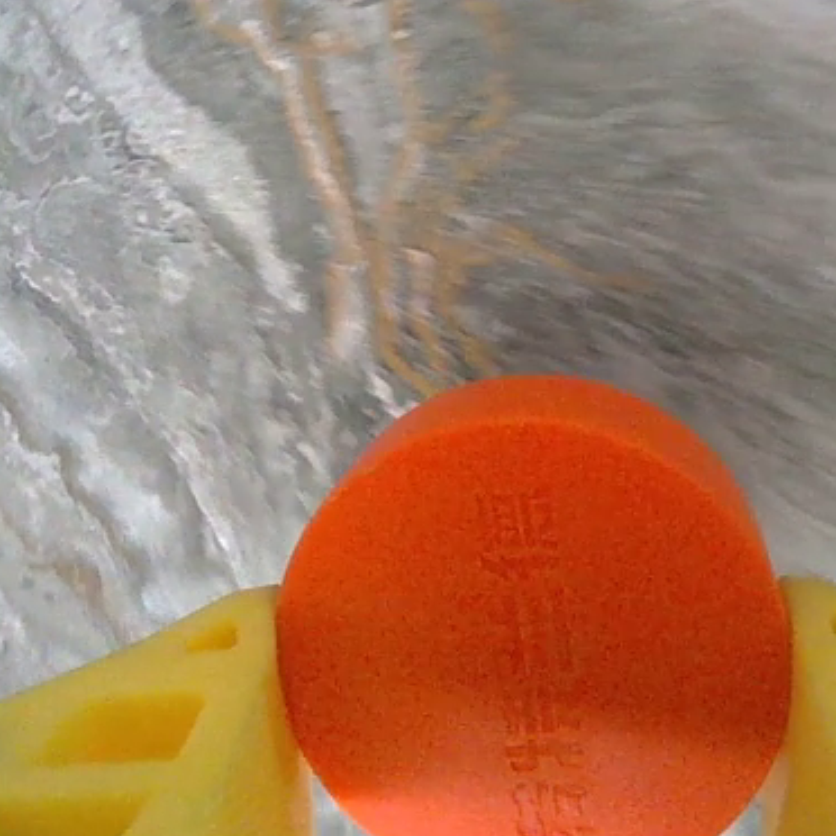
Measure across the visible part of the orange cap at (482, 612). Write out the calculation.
True span: about 4.6 cm
Endpoints: (277, 612), (785, 612)
Span in pixels = 785 - 277 = 508 px
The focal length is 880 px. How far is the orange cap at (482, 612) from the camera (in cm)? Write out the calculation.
Depth = focal length * true span / span in pixels = 880 * 4.6 / 508 = 8.0 cm
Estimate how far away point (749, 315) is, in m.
0.119
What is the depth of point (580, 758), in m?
0.080
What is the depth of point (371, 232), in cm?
12.8
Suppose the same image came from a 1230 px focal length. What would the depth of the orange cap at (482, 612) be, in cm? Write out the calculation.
Depth = focal length * true span / span in pixels = 1230 * 4.6 / 508 = 11.1 cm
